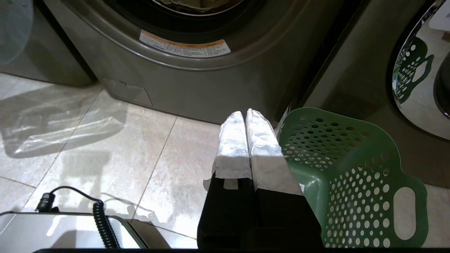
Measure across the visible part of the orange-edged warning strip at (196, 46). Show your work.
Real span ≈ 24.7 cm
Opposite edges: (140, 40), (230, 51)
Span in pixels = sqrt((230 - 140)^2 + (51 - 40)^2) = 91 px
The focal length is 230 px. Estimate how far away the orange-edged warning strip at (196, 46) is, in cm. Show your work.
Depth = focal length * real span / span in pixels = 230 * 24.7 / 91 = 62.4 cm
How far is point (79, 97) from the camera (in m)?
0.92
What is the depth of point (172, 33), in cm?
58.2
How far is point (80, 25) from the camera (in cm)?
58.1
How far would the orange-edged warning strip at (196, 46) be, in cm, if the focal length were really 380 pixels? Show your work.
Depth = focal length * real span / span in pixels = 380 * 24.7 / 91 = 103.1 cm
